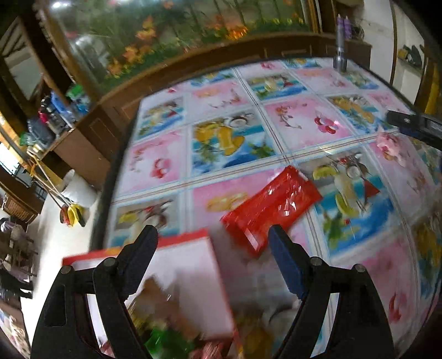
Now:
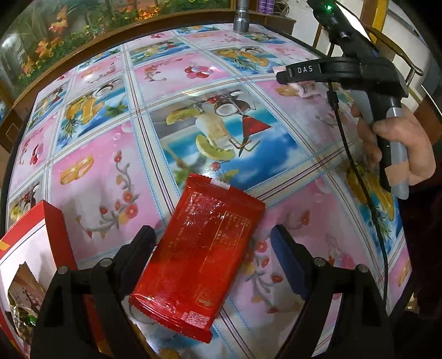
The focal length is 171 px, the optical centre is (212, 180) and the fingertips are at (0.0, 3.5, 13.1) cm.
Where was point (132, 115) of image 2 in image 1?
[281, 161]
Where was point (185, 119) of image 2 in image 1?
[326, 176]
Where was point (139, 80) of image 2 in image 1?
[275, 121]
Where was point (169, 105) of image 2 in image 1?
[313, 160]
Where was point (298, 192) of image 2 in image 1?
[389, 245]
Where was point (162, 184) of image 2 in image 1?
[313, 230]
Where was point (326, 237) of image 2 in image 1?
[396, 280]
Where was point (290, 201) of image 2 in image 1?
[384, 252]
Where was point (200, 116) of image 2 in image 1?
[337, 176]
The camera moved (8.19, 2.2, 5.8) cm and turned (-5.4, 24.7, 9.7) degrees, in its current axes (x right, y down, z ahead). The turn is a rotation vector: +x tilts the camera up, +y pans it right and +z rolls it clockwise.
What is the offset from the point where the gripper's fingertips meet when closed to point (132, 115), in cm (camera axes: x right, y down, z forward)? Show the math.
In image 1: (281, 161)
Lens distortion: too large to triangulate
Depth ≈ 17.5 cm
Right of the camera ≈ -9.4 cm
Down from the camera ≈ -7.8 cm
Offset = (right, down, depth) − fingertips = (-9.4, -7.8, 17.5) − (0.0, 3.5, 13.1) = (-9.4, -11.3, 4.4) cm
Between the fingers? no
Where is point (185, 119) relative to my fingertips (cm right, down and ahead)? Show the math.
In image 1: (326, 176)
Lens distortion: too large to triangulate
Depth ≈ 16.9 cm
Right of the camera ≈ -2.8 cm
Down from the camera ≈ -6.5 cm
Offset = (right, down, depth) − fingertips = (-2.8, -6.5, 16.9) − (0.0, 3.5, 13.1) = (-2.8, -10.0, 3.8) cm
Between the fingers? no
